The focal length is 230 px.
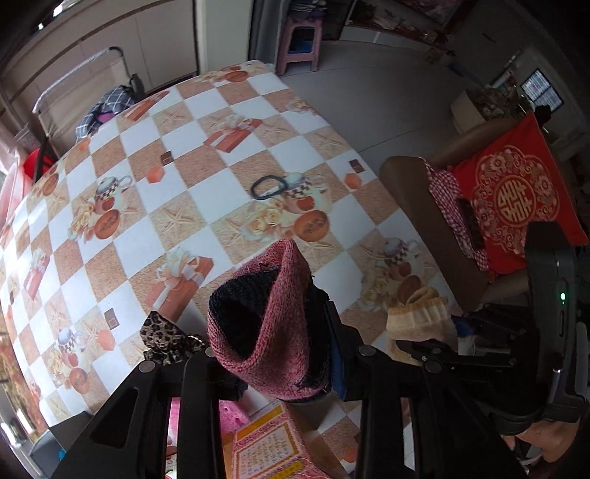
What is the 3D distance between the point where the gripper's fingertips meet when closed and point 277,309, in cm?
5.8

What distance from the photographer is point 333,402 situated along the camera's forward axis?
0.789ft

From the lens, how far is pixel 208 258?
26.2 centimetres

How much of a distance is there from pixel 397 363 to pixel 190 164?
330mm

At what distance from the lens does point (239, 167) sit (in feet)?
0.979

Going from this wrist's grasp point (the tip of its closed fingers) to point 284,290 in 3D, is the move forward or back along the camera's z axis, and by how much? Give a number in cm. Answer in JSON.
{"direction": "back", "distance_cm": 4.9}

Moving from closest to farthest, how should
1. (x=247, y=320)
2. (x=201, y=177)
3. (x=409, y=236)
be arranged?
(x=247, y=320) < (x=201, y=177) < (x=409, y=236)

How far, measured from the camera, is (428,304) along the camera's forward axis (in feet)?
0.491

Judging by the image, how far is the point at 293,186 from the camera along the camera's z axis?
0.305 metres

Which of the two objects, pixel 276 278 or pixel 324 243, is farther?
pixel 324 243

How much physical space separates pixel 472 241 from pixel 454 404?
62.6cm

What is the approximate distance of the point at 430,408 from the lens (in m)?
0.046

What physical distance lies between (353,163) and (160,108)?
352 millimetres

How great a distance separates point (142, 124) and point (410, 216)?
0.584 metres

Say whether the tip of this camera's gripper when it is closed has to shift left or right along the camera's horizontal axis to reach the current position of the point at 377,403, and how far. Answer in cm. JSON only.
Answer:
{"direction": "right", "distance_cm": 2.6}

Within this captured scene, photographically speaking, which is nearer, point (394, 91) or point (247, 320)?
point (247, 320)

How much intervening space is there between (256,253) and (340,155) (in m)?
0.207

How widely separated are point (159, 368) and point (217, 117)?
0.372 m

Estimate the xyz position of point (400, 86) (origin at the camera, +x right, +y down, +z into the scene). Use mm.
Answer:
(952, -1416, 1381)

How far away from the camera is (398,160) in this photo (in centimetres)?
51.5

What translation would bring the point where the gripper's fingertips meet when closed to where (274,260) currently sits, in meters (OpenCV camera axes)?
(-0.006, -0.031, -0.033)

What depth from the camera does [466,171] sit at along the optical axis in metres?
0.497

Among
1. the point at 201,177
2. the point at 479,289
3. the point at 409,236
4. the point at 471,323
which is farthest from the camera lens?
the point at 479,289

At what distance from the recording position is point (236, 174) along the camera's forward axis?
295 mm

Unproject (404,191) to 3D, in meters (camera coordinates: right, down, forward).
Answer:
(0.277, -0.145, 0.484)

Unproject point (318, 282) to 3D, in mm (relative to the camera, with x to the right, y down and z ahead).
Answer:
(35, 38, 277)

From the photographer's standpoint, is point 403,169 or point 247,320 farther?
point 403,169
